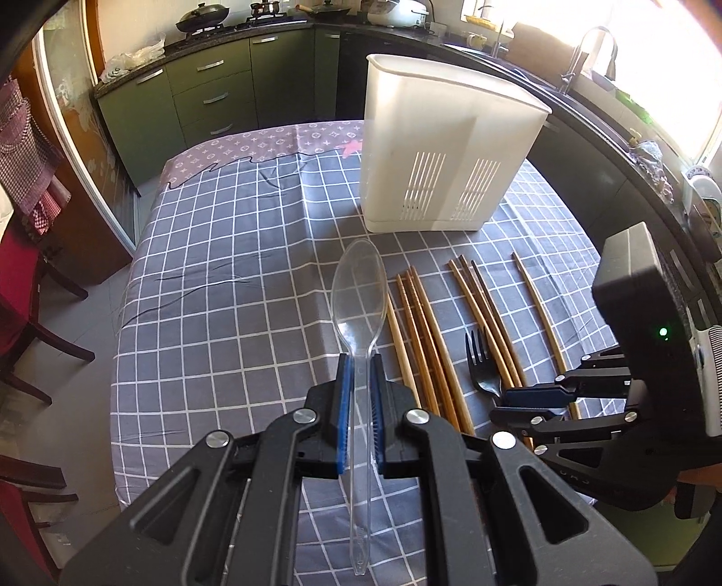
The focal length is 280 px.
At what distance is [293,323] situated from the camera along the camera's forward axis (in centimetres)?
20.8

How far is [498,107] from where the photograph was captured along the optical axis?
5.52 inches

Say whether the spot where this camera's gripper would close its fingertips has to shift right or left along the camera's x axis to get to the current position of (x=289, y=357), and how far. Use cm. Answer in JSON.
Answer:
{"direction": "left", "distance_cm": 5.0}

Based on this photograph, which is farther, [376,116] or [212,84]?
[212,84]

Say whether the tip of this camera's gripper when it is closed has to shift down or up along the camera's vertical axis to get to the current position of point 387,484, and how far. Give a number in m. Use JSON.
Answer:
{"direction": "down", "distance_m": 0.093}

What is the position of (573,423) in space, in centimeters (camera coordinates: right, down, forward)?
(11.5, 6.9, 10.3)

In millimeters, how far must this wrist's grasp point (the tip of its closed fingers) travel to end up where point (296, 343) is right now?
84

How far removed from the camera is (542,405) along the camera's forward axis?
5.82 inches

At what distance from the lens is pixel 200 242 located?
241mm

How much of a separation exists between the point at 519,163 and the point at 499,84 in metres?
0.077

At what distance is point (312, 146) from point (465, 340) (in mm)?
301

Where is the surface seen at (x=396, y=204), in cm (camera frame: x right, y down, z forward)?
(3.2, -7.7, 22.5)

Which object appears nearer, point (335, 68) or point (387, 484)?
point (387, 484)

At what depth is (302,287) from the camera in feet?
0.736

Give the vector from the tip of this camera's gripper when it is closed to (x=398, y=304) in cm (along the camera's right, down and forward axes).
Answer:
(3.3, -2.7, 9.3)

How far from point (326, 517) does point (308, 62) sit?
6.236 feet

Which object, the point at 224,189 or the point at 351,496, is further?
the point at 224,189

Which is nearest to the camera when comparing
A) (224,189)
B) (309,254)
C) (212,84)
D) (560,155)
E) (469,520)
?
(469,520)

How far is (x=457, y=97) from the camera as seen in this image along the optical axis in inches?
5.34

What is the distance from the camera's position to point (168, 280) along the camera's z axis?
217 millimetres

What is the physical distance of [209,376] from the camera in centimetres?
18.1

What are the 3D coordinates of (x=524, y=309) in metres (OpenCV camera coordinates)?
(0.158, 0.014, 0.231)

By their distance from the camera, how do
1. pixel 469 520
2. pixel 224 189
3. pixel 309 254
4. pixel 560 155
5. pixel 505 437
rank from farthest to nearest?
pixel 560 155, pixel 224 189, pixel 309 254, pixel 505 437, pixel 469 520

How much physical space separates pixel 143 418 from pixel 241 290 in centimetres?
14.0

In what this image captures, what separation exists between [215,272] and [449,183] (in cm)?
21.5

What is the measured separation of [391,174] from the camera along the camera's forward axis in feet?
0.638

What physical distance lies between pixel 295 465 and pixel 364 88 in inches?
57.93
